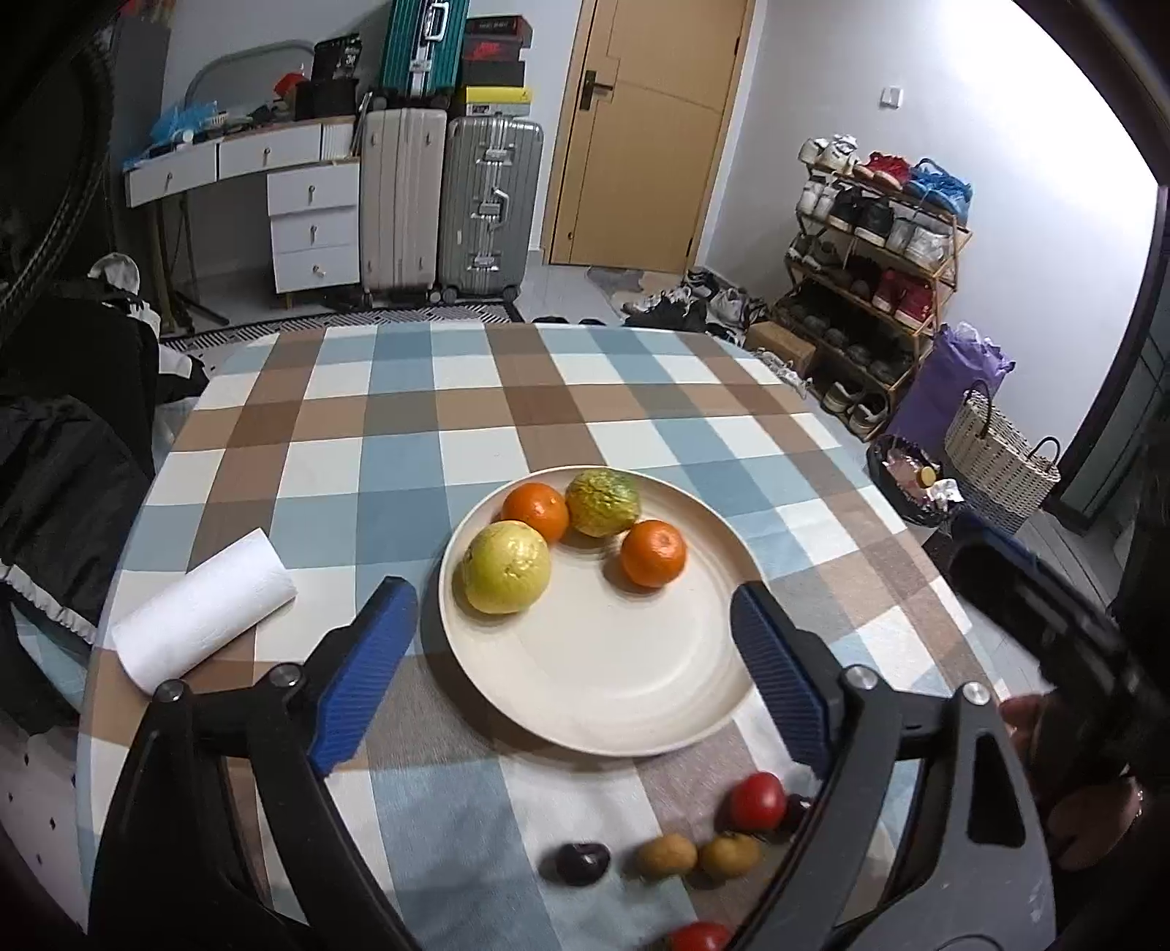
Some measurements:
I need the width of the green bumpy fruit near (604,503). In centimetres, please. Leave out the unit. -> 5.4
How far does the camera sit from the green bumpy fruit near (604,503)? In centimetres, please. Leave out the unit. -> 32.5
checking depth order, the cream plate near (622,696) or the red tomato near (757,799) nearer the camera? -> red tomato
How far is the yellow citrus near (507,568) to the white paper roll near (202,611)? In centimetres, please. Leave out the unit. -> 20.8
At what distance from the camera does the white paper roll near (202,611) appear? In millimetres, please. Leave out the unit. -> 200
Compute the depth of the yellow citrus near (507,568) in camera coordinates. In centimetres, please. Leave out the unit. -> 26.3
